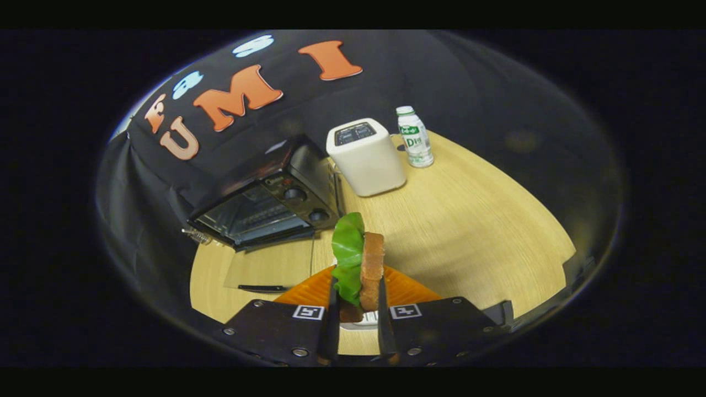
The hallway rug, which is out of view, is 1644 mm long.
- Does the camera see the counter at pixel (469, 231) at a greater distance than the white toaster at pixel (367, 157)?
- No
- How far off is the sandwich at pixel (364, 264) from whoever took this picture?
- 115 mm
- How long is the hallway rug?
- 1644 mm
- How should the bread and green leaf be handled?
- Gently, without squeezing hard.
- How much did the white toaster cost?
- Can't tell from the photo.
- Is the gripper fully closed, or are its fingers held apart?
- Its fingers are held apart, with food between them.
